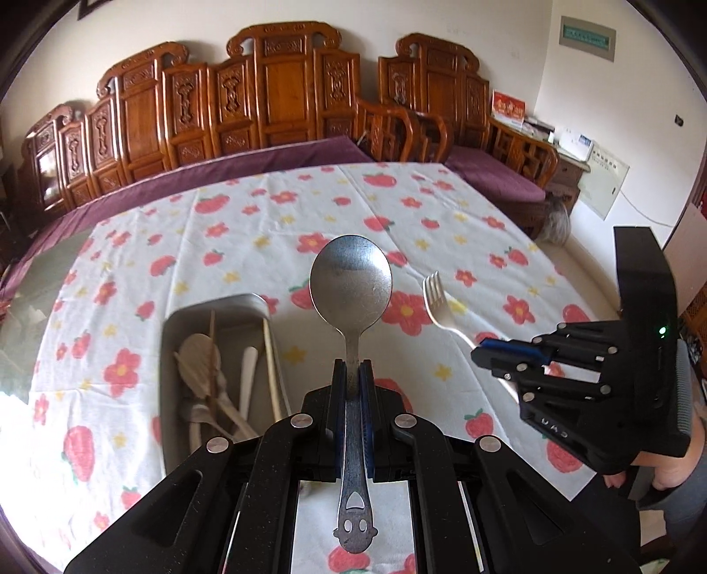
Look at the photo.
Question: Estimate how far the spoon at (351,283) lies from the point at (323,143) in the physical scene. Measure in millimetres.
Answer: roughly 1166 mm

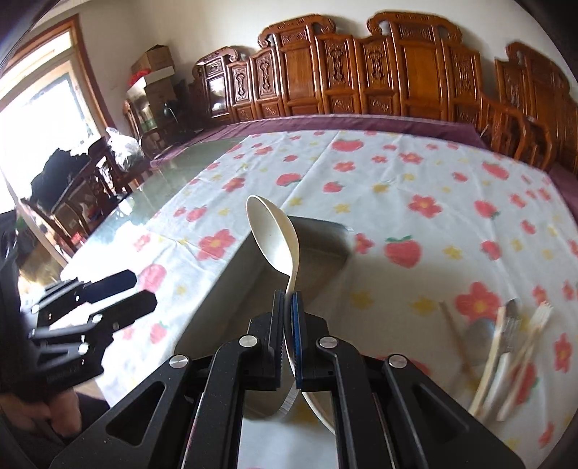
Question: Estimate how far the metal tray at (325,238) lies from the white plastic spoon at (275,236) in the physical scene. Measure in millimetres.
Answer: roughly 113 mm

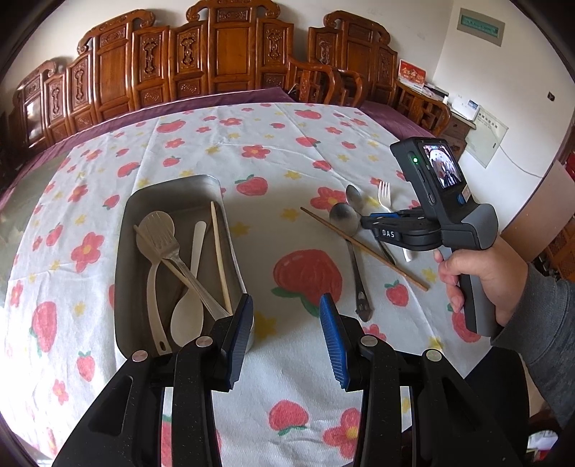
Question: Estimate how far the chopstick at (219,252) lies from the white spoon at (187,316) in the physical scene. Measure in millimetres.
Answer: roughly 81 mm

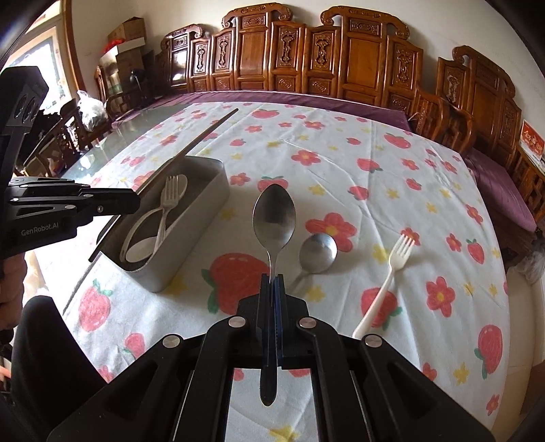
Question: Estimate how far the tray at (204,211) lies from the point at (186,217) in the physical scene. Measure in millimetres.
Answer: roughly 37 mm

